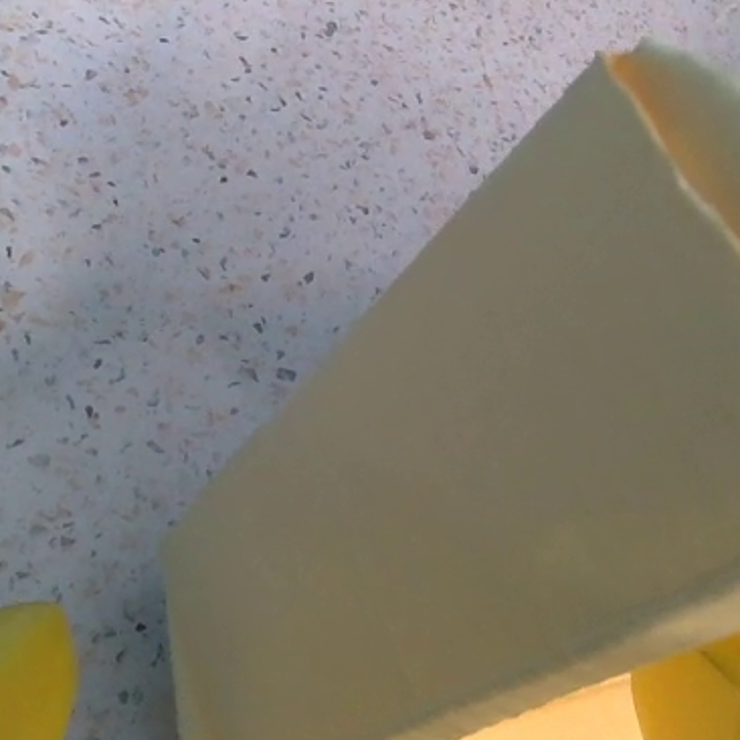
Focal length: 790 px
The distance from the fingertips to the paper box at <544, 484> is 3.9 centimeters.
